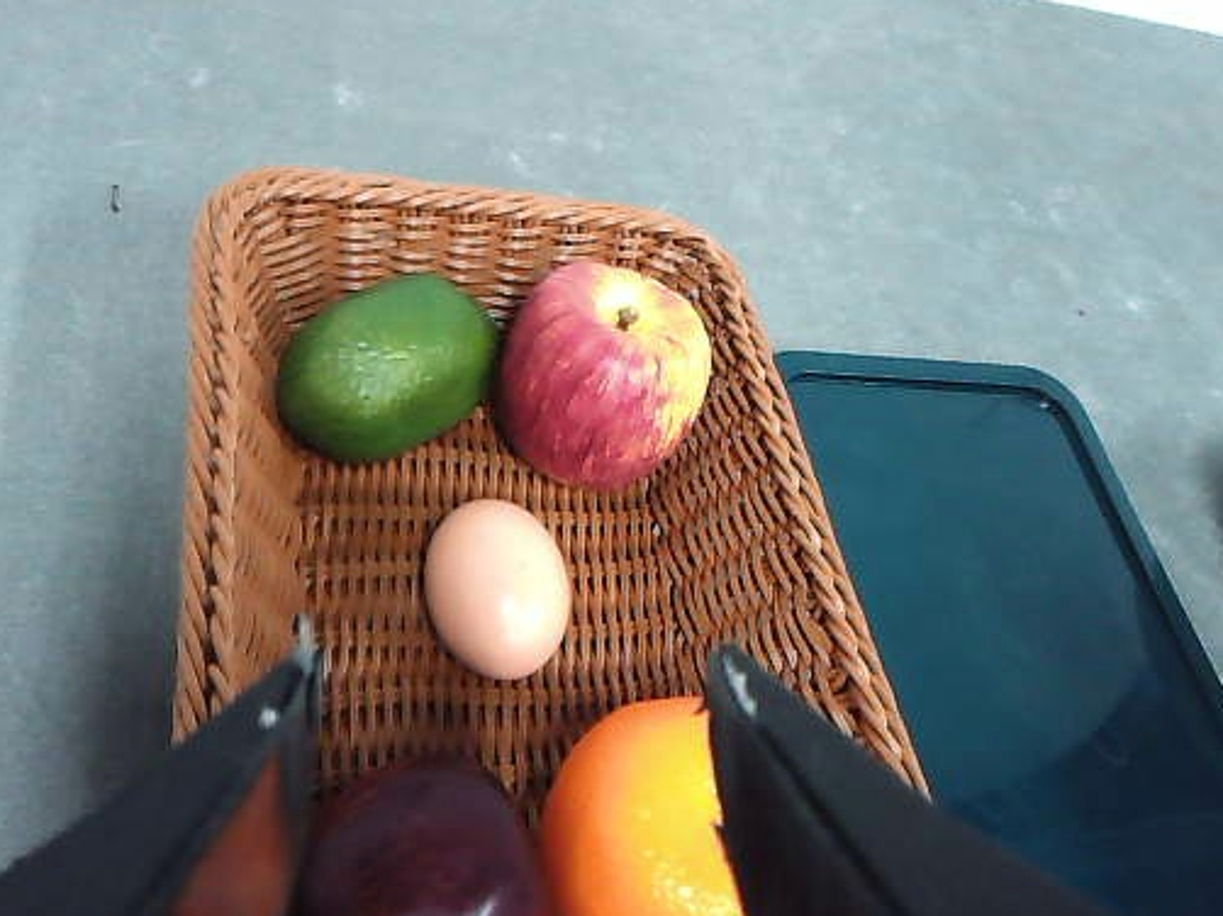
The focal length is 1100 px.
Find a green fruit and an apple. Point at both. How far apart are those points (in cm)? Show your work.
Green fruit: pixel (386, 364), depth ≈ 34.8 cm
Apple: pixel (602, 373), depth ≈ 35.1 cm
Gap across the image ≈ 6.9 cm
Depth gap = 35.1 - 34.8 = 0.3 cm
Distance = √(gap across the image² + depth gap²) = √(6.9² + 0.3²) = 6.9 cm
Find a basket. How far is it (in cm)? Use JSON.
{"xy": [239, 566], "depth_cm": 29.7}
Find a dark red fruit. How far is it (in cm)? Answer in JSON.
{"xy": [420, 892], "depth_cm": 24.9}
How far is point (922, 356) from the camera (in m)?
0.514
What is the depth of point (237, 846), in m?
0.094
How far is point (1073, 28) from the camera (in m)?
0.766
